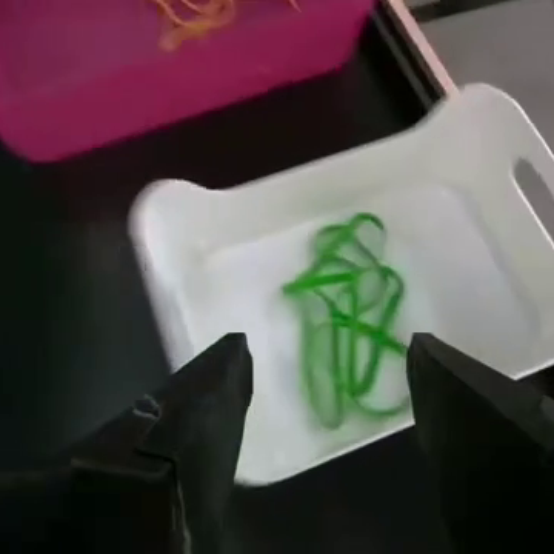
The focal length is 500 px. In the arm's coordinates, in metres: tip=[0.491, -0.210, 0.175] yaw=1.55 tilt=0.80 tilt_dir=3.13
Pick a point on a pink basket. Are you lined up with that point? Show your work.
Pink basket: pixel (85, 77)
Where the gripper would land, going straight down: (312, 444)
Error right in the picture ≈ -0.124 m
Error up in the picture ≈ 0.182 m
Picture right, in the arm's axes = (cos(yaw), sin(yaw)) = (cos(1.55), sin(1.55)) = (0.021, 1.000)
Picture up, in the arm's axes = (-sin(yaw), cos(yaw)) = (-1.000, 0.021)
Move = error right × picture right + error up × picture up = -0.124 × (0.021, 1.000) + 0.182 × (-1.000, 0.021) = (-0.185, -0.120) m
New position = tip + move = (0.491, -0.210) + (-0.185, -0.120) = (0.306, -0.330) m
Distance to move = √((-0.185)² + (-0.120)²) = 0.221 m
Lined up (within 0.02 m)? 0.221 ≥ 0.02, so no
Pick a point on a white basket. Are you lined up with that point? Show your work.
White basket: pixel (519, 305)
Where the gripper would land, going straight down: (312, 444)
Error right in the picture ≈ 0.114 m
Error up in the picture ≈ 0.070 m
Picture right, in the arm's axes = (cos(yaw), sin(yaw)) = (cos(1.55), sin(1.55)) = (0.021, 1.000)
Picture up, in the arm's axes = (-sin(yaw), cos(yaw)) = (-1.000, 0.021)
Move = error right × picture right + error up × picture up = 0.114 × (0.021, 1.000) + 0.070 × (-1.000, 0.021) = (-0.068, 0.115) m
New position = tip + move = (0.491, -0.210) + (-0.068, 0.115) = (0.423, -0.095) m
Distance to move = √((-0.068)² + 0.115²) = 0.134 m
Lined up (within 0.02 m)? 0.134 ≥ 0.02, so no
